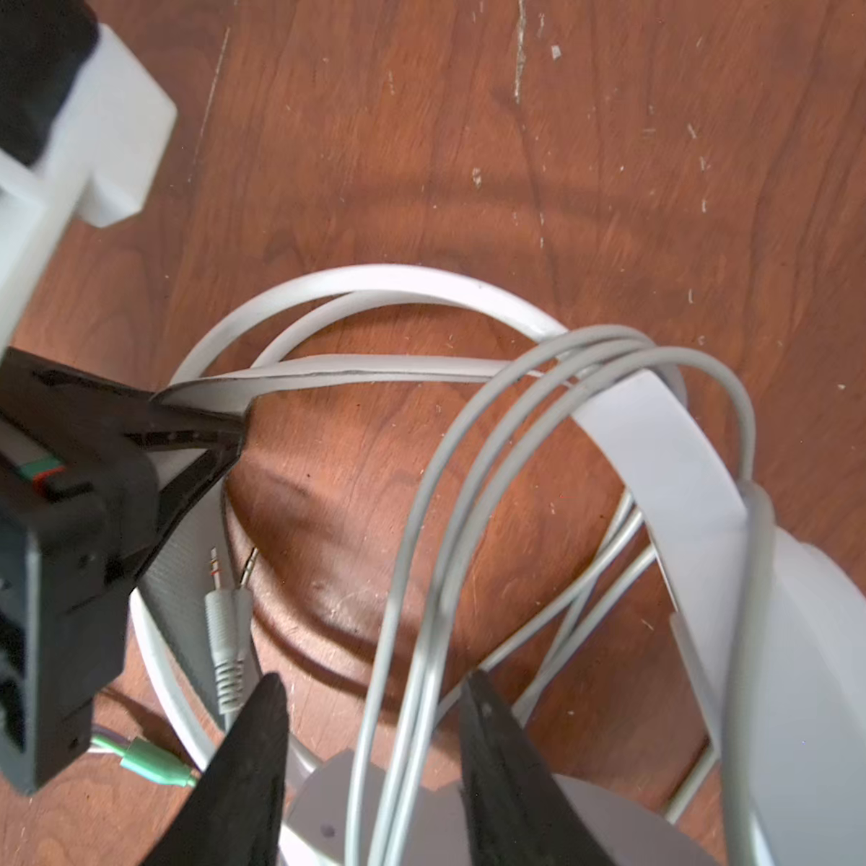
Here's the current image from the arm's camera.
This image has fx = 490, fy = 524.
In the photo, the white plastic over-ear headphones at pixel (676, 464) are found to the right of the gripper.
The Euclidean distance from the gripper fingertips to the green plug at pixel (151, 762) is 6.8 in.
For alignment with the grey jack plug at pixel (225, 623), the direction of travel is left.
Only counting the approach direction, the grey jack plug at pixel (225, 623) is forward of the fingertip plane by 2.2 in.
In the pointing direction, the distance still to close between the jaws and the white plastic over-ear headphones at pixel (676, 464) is 1.1 in.
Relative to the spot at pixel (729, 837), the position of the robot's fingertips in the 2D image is higher.
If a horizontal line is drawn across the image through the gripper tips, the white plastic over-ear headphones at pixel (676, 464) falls above it.
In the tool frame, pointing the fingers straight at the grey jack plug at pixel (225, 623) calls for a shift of 1.9 in left and 1.6 in down.
